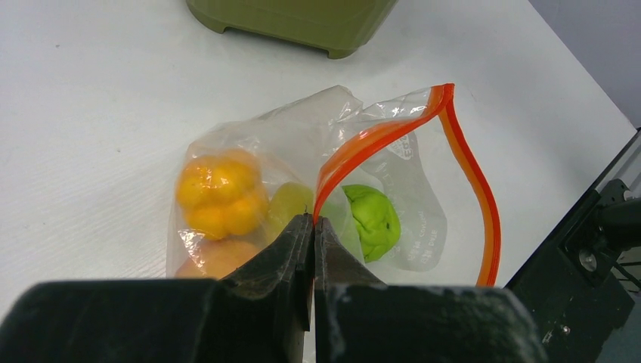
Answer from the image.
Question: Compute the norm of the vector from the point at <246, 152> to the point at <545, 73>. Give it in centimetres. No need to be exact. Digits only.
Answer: 55

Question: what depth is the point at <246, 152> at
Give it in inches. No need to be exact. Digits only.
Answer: 12

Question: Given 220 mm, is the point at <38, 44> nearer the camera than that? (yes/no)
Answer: no

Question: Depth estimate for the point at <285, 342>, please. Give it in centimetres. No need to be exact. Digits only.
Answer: 7

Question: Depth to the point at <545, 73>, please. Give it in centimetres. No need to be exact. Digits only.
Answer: 56

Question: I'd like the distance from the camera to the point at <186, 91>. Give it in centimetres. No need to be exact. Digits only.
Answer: 34

